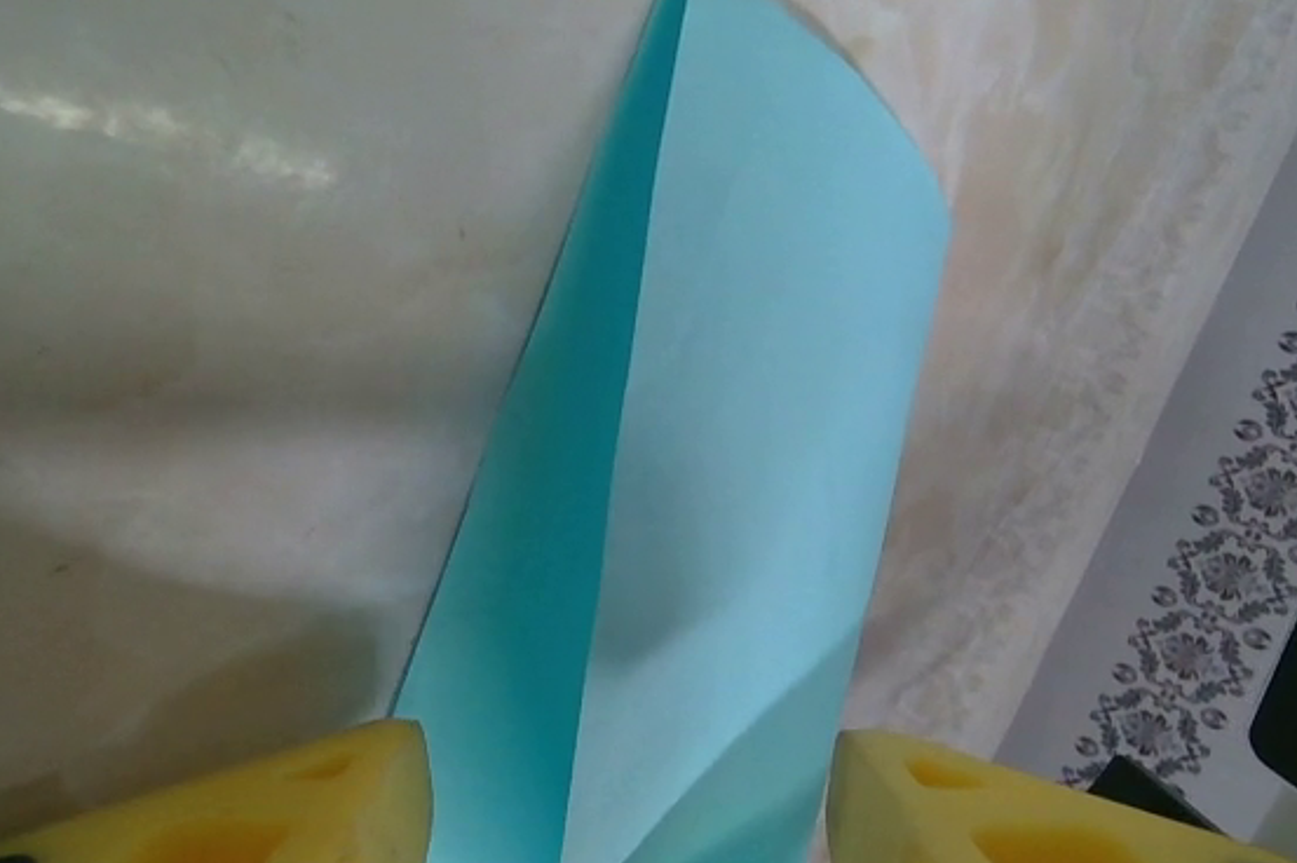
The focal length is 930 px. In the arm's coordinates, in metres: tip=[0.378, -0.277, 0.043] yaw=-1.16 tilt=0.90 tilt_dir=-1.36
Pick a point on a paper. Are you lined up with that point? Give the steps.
Paper: at (625, 688)
Where the gripper would land if it went straight down: (490, 674)
Offset right in the picture ~ 0.016 m
Offset up in the picture ~ -0.013 m
Picture right, in the arm's axes = (cos(yaw), sin(yaw)) = (cos(-1.16), sin(-1.16)) = (0.399, -0.917)
Picture up, in the arm's axes = (-sin(yaw), cos(yaw)) = (0.917, 0.399)
Move = offset right * picture right + offset up * picture up = 0.016 * (0.399, -0.917) + (-0.013) * (0.917, 0.399) = (-0.006, -0.020) m
Goal = tip + move = (0.378, -0.277) + (-0.006, -0.020) = (0.372, -0.297) m
Distance to move = sqrt((-0.006)**2 + (-0.020)**2) = 0.021 m
Lined up (within 0.02 m)? 0.021 >= 0.02, so no
